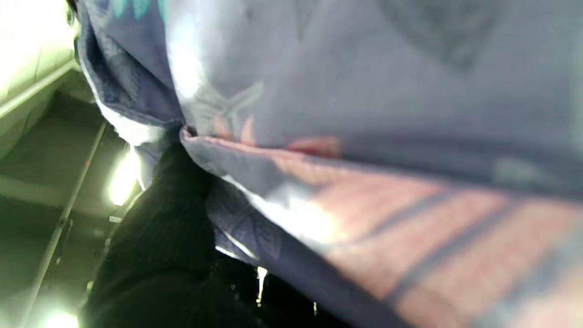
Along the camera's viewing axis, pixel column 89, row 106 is 3.78 metres out.
